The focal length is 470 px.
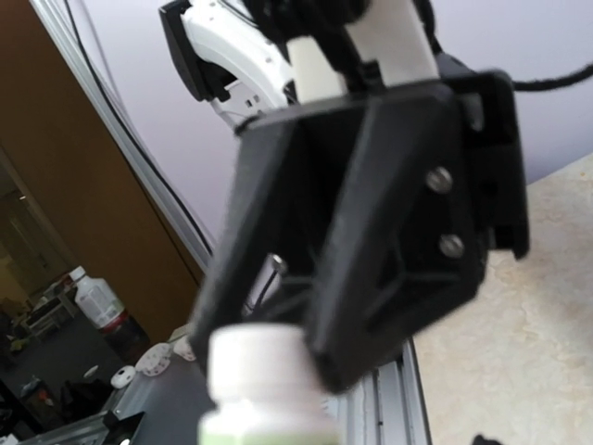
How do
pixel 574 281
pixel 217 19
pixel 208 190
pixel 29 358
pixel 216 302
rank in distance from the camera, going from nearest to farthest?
pixel 216 302 < pixel 217 19 < pixel 574 281 < pixel 208 190 < pixel 29 358

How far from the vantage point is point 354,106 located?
5.53 inches

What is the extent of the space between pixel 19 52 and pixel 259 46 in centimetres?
124.6

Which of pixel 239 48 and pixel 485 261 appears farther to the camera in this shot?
pixel 239 48

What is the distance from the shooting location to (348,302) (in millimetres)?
95

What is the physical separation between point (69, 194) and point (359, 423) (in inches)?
48.13

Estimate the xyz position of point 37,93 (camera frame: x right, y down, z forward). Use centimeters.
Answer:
(-75.7, -38.6, 127.8)

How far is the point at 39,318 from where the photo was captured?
4.502 metres

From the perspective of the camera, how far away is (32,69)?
49.33 inches

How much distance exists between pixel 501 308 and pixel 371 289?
0.446m

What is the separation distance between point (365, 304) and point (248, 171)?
2.23 inches

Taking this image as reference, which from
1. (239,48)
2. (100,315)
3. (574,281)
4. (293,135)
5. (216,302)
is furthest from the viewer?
(100,315)

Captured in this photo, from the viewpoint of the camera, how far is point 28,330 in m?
4.516

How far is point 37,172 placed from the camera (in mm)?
1372

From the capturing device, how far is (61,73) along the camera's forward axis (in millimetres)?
1243

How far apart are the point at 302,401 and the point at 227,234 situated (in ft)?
0.166

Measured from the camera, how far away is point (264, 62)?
331 millimetres

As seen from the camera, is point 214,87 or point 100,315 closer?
point 214,87

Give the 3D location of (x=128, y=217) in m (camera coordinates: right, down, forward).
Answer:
(-0.474, -0.016, 1.328)

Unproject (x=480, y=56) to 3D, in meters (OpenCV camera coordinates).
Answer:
(0.291, -0.257, 0.678)

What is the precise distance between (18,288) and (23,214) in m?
0.806

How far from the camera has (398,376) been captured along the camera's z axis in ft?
1.588

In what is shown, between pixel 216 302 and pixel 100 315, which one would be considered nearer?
pixel 216 302
